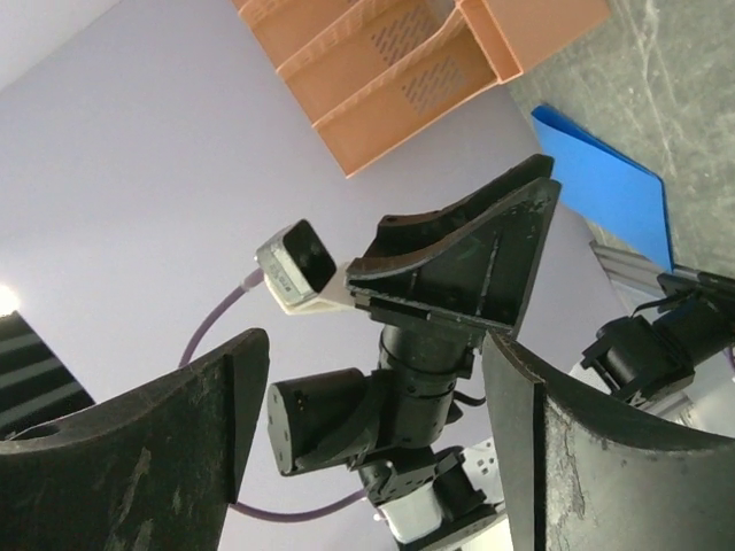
what depth is the point at [279, 401] at
Answer:
0.313 m
Please verify whether the lens is less than 1 m from the point at [693, 262].
Answer:
yes
Judge whether the point at [38, 310] lies more than 2 m away from the camera.
Answer:
no
what is distance of the point at [55, 133] to the camera
Answer:
0.786 m
Is the point at [415, 155] further away from the camera than the point at [519, 364]?
Answer:
yes
What is the distance between the camera and the point at [57, 394]?
Answer:
3.295 m
